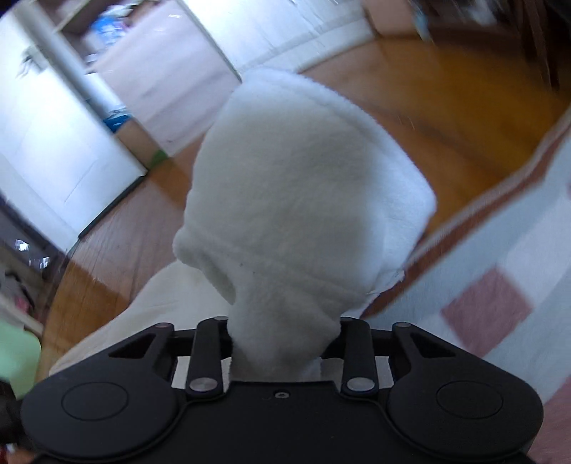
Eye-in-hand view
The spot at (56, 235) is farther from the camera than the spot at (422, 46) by 25.0 inches.
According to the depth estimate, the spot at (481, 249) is 7.0 inches from the camera.
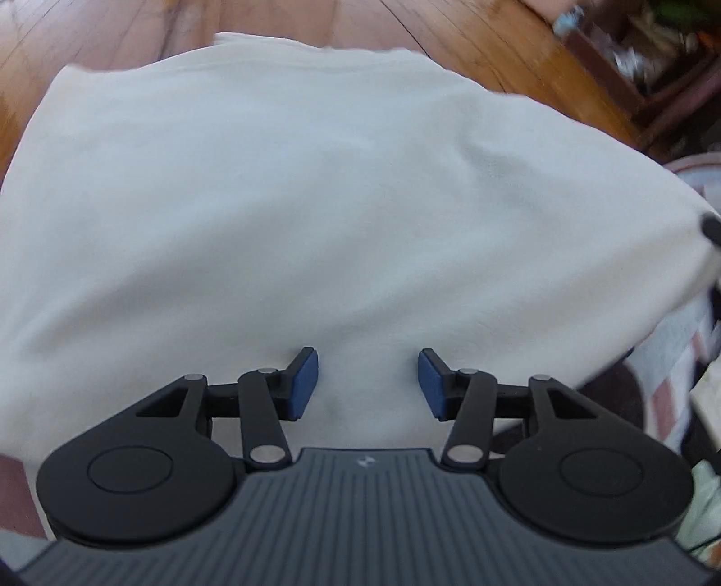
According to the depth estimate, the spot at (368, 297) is 5.8 inches from the camera.
